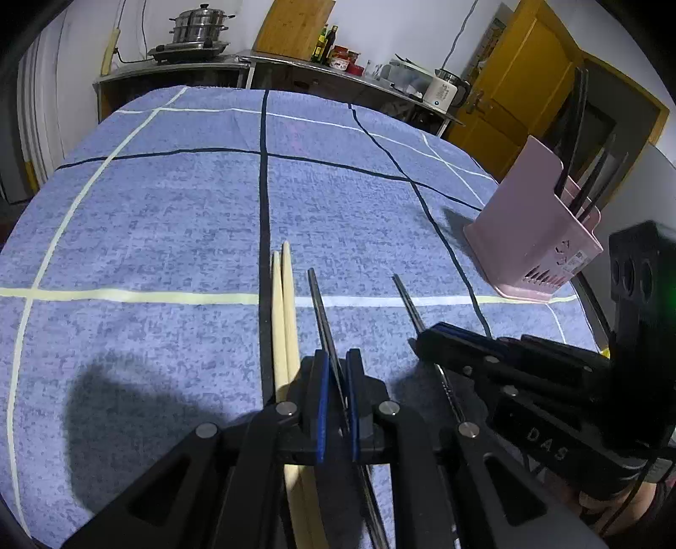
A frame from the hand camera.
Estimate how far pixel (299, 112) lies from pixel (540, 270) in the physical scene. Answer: 38.3 cm
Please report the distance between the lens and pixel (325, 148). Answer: 26.5 cm
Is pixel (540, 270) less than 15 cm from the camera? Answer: no
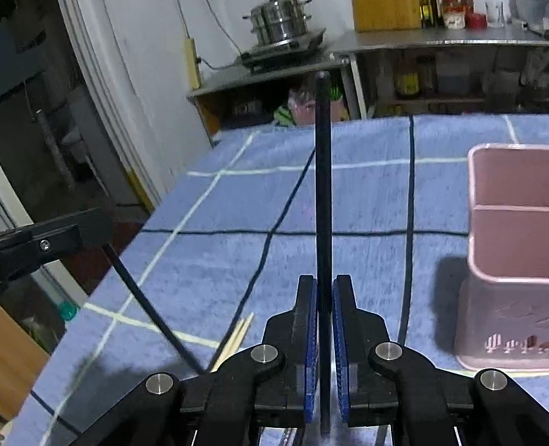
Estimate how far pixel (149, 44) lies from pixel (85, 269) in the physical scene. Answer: 126.4 cm
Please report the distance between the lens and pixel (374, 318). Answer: 9.4 cm
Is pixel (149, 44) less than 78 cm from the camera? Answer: no
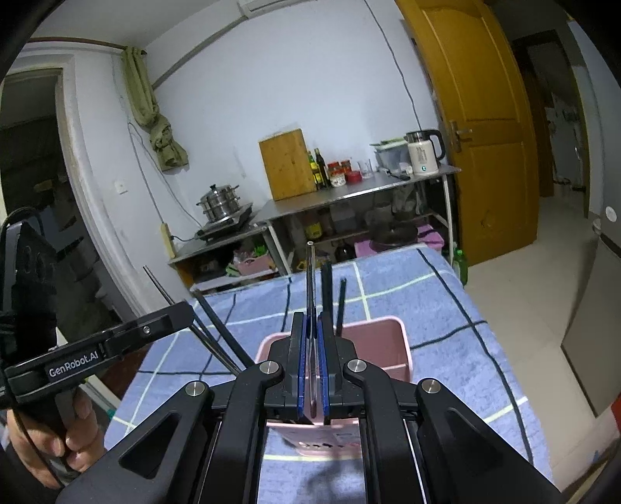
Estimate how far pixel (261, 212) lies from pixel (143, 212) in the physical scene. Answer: 77.6 cm
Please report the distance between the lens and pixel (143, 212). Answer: 121.2 cm
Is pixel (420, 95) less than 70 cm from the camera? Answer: no
